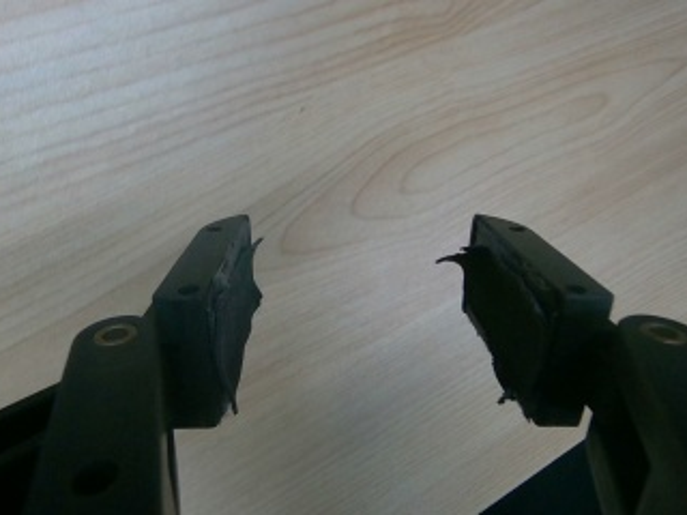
More than 10 in between the camera and the surface at (486, 363)?
A: No
B: Yes
Answer: A
ok so the surface at (640, 93) and the surface at (39, 438), which one is further away from the camera in this shot
A: the surface at (640, 93)
B: the surface at (39, 438)
Answer: A
How much distance lies between the surface at (486, 363) and the surface at (647, 204), point to point?
A: 2.9 in
B: 4.2 in
Answer: B
Quick one: depth of the surface at (104, 404)?
A: 2.3 in
B: 24.4 in
C: 11.2 in
D: 5.1 in
Answer: A
distance camera the surface at (647, 204)
A: 4.8 in
B: 8.4 in
C: 2.7 in
Answer: B
Checking: how far is the surface at (604, 181) from my camera right now?
A: 17.0 in
B: 8.2 in
C: 3.9 in
D: 1.9 in
Answer: B
